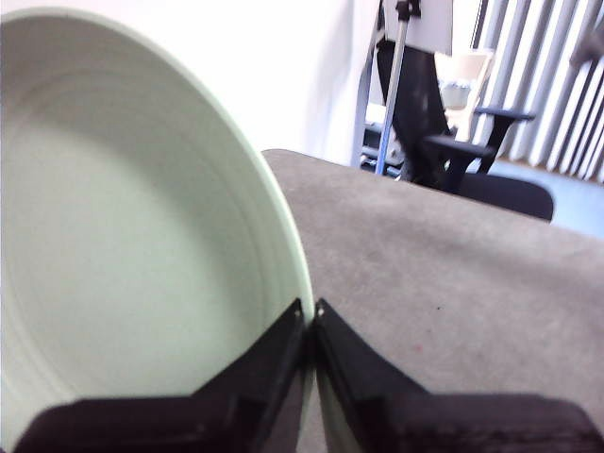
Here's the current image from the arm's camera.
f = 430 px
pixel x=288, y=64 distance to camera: 1083 mm
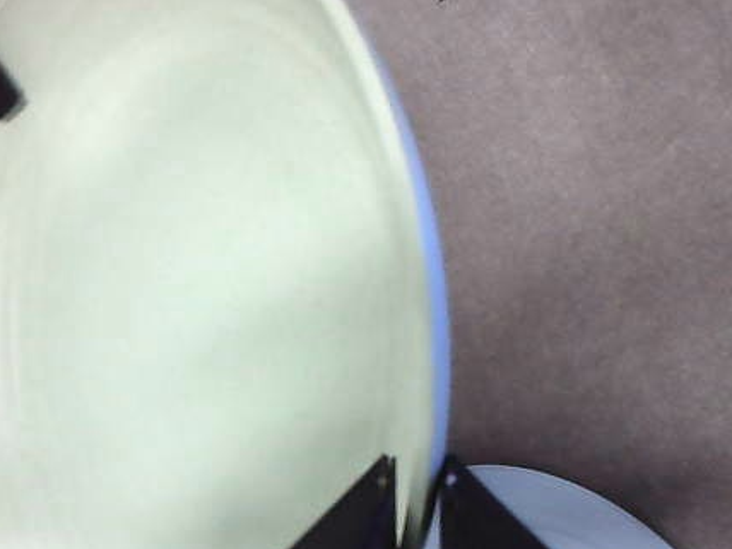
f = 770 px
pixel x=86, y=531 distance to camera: 188 mm
